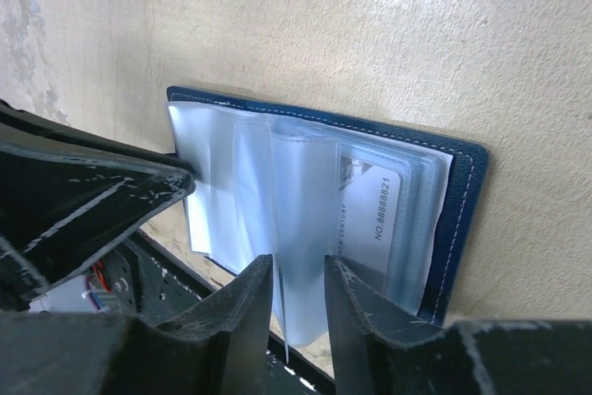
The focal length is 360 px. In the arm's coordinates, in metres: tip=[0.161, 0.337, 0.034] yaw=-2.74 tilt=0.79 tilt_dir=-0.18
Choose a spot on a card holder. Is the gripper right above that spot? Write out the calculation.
Card holder: pixel (463, 178)
Where the gripper would land: (297, 265)
Gap right in the image ≈ 0.053 m
Gap up in the image ≈ 0.045 m
Image right, in the arm's axes = (cos(yaw), sin(yaw)) = (cos(-2.74), sin(-2.74)) = (-0.920, -0.391)
Image up, in the arm's axes = (-sin(yaw), cos(yaw)) = (0.391, -0.920)
Move = gap right × image right + gap up × image up = 0.053 × (-0.920, -0.391) + 0.045 × (0.391, -0.920) = (-0.031, -0.062) m
Target = tip + move = (0.161, 0.337) + (-0.031, -0.062) = (0.130, 0.275) m
Distance to move = √((-0.031)² + (-0.062)²) = 0.069 m
Lined up (within 0.02 m)? 0.069 ≥ 0.02, so no
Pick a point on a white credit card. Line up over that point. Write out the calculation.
White credit card: pixel (368, 188)
Where the gripper would land: (297, 265)
Gap right in the image ≈ 0.024 m
Gap up in the image ≈ 0.036 m
Image right, in the arm's axes = (cos(yaw), sin(yaw)) = (cos(-2.74), sin(-2.74)) = (-0.920, -0.391)
Image up, in the arm's axes = (-sin(yaw), cos(yaw)) = (0.391, -0.920)
Move = gap right × image right + gap up × image up = 0.024 × (-0.920, -0.391) + 0.036 × (0.391, -0.920) = (-0.008, -0.043) m
Target = tip + move = (0.161, 0.337) + (-0.008, -0.043) = (0.153, 0.294) m
Distance to move = √((-0.008)² + (-0.043)²) = 0.044 m
Already lined up (within 0.02 m)? 0.044 ≥ 0.02, so no
